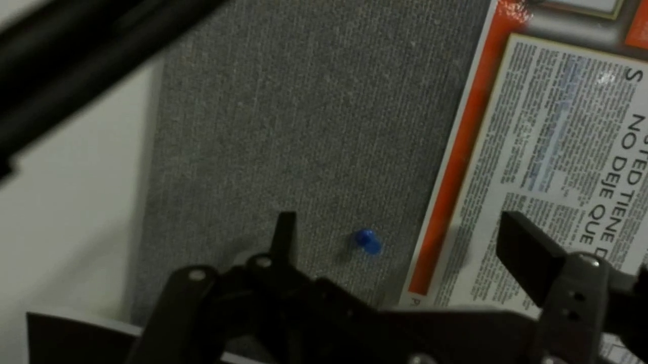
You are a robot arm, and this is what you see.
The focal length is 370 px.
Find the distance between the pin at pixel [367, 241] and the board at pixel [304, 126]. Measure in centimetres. 6.2 cm
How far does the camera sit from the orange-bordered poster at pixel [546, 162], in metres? 0.166 m
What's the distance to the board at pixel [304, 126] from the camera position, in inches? 7.0 in
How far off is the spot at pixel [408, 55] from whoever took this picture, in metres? 0.165 m
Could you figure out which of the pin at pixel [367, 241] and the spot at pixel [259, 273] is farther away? the pin at pixel [367, 241]
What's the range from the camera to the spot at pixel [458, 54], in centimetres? 16.2 cm
